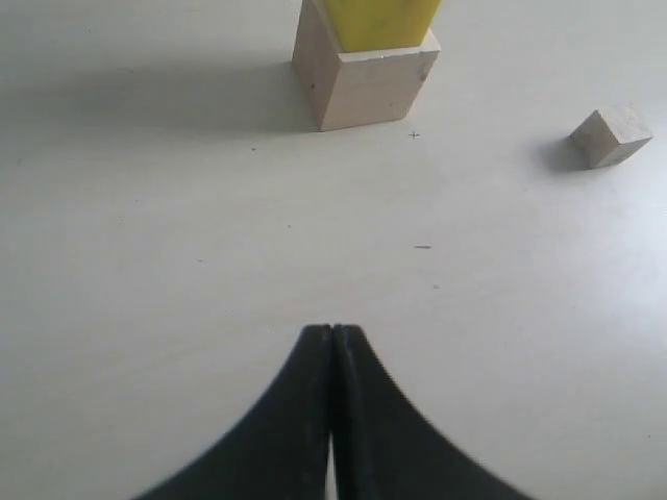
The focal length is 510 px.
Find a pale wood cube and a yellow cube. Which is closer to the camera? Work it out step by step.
Pale wood cube: at (615, 132), depth ≈ 43.6 cm
Yellow cube: at (369, 25), depth ≈ 34.0 cm
Comparison: 34.0 < 43.6
Closer to the camera: yellow cube
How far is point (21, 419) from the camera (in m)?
0.288
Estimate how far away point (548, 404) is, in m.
0.353
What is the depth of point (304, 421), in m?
0.077
